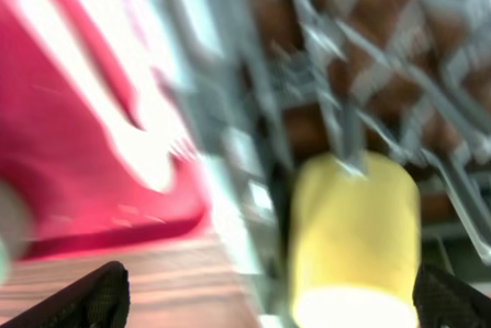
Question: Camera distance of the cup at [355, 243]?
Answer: About 175 millimetres.

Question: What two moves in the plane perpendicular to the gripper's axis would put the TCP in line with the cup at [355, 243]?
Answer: 41 millimetres to the right, 44 millimetres down.

